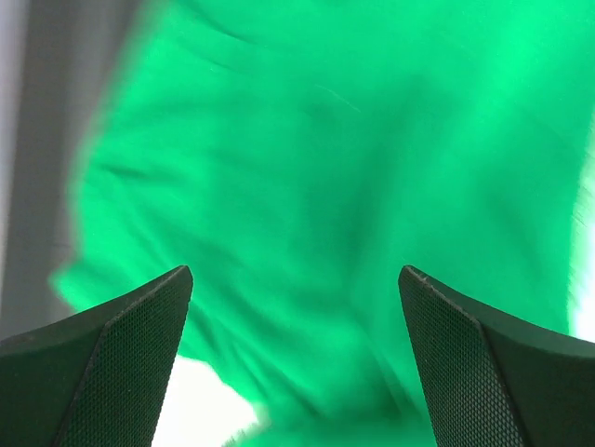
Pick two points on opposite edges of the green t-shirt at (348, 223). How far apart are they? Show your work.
True size: about 32.2 cm
Opposite edges: (75, 223), (575, 223)
Size in pixels = 575 - 75 = 500 px
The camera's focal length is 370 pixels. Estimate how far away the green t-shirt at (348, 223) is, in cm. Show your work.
Distance = focal length * true size / size in pixels = 370 * 32.2 / 500 = 23.8 cm
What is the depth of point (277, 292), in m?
0.24
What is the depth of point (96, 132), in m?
0.25
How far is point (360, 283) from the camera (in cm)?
22.7
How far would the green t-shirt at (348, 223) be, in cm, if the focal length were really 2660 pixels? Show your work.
Distance = focal length * true size / size in pixels = 2660 * 32.2 / 500 = 171.3 cm
